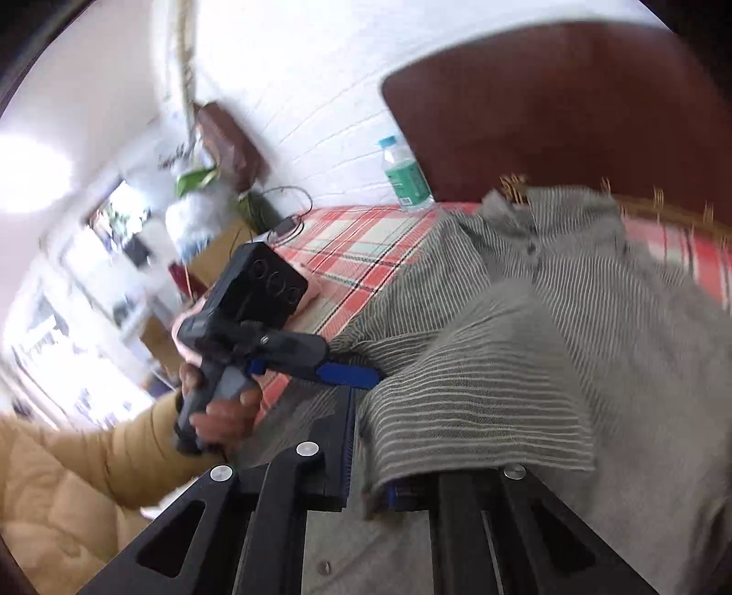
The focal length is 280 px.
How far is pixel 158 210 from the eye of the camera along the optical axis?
1774 mm

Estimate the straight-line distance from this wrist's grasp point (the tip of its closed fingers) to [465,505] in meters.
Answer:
0.080

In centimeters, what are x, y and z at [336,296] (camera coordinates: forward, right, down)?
(41.4, -4.2, -3.0)

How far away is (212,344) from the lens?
6.92 inches

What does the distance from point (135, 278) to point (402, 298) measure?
2557 millimetres

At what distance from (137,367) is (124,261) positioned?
37.83 inches

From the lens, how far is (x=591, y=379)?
14.2 cm

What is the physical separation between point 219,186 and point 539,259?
4.314 feet

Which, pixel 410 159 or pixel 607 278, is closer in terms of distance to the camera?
pixel 607 278

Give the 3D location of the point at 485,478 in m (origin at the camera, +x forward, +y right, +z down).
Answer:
(0.064, 0.033, 0.045)

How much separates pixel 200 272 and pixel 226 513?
127.1 centimetres

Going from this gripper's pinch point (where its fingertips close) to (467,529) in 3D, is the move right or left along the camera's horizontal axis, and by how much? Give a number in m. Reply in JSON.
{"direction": "right", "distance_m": 0.021}

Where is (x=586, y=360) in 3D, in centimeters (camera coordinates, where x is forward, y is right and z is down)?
(15.2, 15.5, 3.1)

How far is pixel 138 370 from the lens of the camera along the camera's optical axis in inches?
76.26

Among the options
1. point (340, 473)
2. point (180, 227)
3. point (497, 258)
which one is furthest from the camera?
point (180, 227)

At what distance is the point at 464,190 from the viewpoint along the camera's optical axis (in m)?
0.430

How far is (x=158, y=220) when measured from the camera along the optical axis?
180.1 centimetres

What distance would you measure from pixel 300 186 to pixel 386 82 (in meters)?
0.568

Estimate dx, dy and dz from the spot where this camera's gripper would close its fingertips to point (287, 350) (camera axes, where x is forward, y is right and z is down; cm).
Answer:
(5.3, -5.3, -1.4)

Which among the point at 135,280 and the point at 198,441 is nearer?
the point at 198,441

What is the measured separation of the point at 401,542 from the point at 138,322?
2465 millimetres

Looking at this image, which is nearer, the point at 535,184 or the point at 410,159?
the point at 535,184

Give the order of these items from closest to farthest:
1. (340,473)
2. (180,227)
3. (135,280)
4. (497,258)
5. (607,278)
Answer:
(340,473)
(607,278)
(497,258)
(180,227)
(135,280)

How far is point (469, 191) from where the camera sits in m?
0.423

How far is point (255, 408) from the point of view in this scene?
206 millimetres

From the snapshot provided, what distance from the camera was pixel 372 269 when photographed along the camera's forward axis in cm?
41.9

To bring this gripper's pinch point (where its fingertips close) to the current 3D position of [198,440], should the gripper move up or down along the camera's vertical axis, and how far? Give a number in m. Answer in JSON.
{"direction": "down", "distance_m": 0.074}
